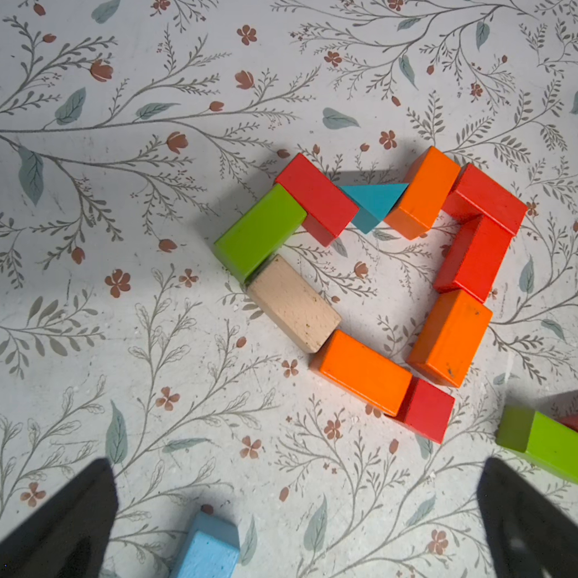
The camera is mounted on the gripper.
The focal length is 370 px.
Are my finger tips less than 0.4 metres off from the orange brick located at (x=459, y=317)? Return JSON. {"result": true}
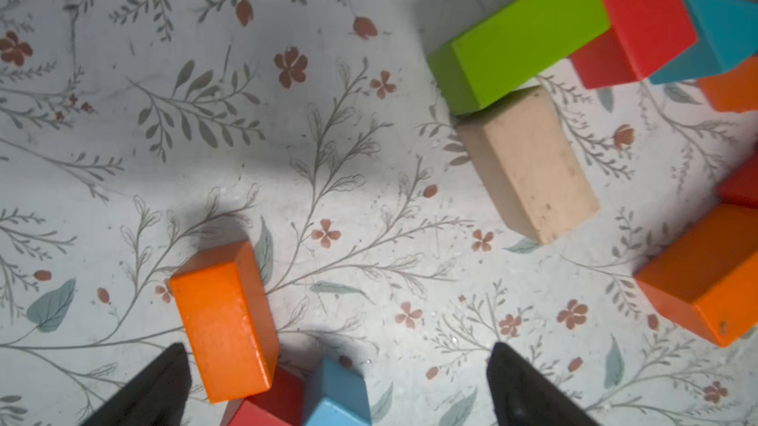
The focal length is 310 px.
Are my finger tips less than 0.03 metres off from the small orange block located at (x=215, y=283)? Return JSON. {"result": false}
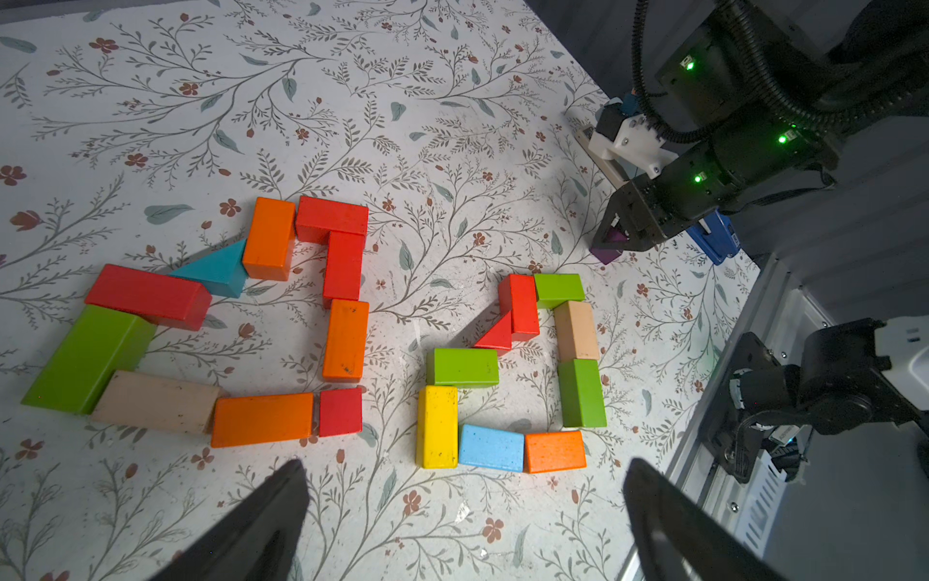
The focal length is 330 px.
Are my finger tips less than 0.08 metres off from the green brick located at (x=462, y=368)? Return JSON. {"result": false}
